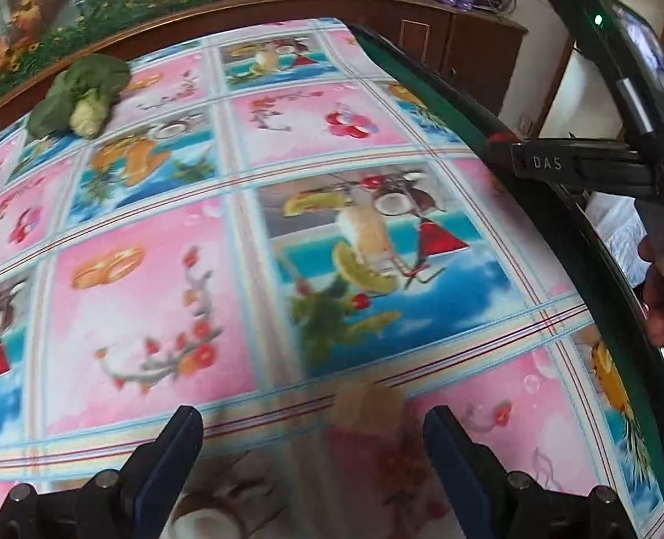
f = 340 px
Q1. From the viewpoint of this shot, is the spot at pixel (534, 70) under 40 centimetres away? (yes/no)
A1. no

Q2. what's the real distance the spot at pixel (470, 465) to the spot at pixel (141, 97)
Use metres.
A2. approx 0.428 metres

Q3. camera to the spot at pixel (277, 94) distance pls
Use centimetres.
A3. The camera is 28.8 centimetres from the spot at pixel (277, 94).

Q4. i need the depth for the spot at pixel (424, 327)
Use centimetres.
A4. Somewhere near 15.3 centimetres.

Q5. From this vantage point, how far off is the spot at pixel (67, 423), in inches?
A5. I'd say 4.5 inches.

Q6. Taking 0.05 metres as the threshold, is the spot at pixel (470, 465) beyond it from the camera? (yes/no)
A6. yes

